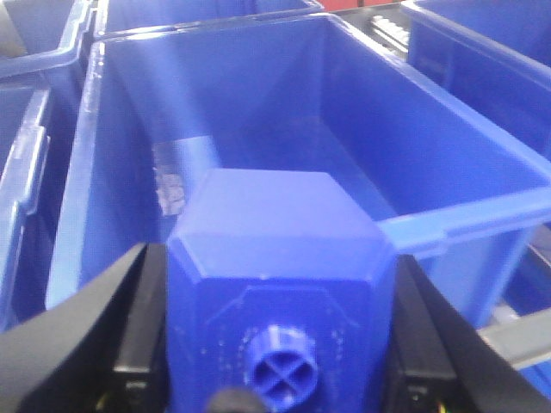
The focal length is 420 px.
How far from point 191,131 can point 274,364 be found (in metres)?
0.63

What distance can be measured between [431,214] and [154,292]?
0.771 feet

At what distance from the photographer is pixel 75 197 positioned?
31.4 cm

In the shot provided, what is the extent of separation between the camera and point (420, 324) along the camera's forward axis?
8.3 centimetres

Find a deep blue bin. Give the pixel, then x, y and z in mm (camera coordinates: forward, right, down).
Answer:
[413, 146], at (465, 160, -45)

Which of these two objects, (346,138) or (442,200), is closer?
(442,200)

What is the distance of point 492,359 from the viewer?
0.07 m

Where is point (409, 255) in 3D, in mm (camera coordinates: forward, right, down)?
(109, 37, 17)

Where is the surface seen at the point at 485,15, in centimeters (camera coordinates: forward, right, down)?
(72.8, 37.1, -29.1)

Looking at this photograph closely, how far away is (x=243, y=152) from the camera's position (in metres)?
0.65

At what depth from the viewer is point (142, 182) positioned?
0.56 metres

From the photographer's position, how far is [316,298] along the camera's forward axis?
0.07 meters

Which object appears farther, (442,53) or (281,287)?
(442,53)

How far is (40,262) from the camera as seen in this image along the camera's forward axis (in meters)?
0.38

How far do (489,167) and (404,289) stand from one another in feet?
1.03

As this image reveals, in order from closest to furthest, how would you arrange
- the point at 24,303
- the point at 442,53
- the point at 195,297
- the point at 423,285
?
the point at 195,297 → the point at 423,285 → the point at 24,303 → the point at 442,53

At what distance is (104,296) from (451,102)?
394 mm

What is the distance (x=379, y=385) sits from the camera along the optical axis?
82 millimetres
